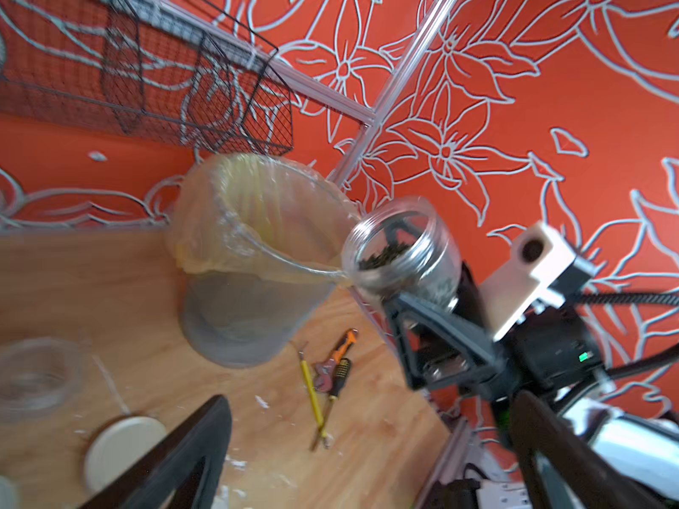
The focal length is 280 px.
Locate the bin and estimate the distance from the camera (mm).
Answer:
(237, 317), 504 mm

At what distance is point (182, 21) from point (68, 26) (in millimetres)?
127

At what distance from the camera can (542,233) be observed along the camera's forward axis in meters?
0.20

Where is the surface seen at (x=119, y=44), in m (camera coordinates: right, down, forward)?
(-0.297, -0.269, 0.415)

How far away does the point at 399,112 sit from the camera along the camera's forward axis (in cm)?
81.1

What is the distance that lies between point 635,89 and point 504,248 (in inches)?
14.62

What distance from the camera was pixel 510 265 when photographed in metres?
0.23

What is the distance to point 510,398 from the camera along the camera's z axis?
0.23 metres

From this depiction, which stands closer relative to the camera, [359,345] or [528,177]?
[528,177]

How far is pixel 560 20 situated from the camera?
546 millimetres

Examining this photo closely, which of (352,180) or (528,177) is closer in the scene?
(528,177)

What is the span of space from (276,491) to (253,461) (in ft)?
0.17

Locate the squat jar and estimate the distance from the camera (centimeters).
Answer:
(28, 378), 40.8 centimeters

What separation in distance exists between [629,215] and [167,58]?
0.86m

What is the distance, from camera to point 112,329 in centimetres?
49.2

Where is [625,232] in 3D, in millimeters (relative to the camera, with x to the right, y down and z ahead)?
(568, -41, 508)

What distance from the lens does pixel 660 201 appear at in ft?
1.55

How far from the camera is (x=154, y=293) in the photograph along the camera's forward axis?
56.4 centimetres

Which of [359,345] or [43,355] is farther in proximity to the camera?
[359,345]
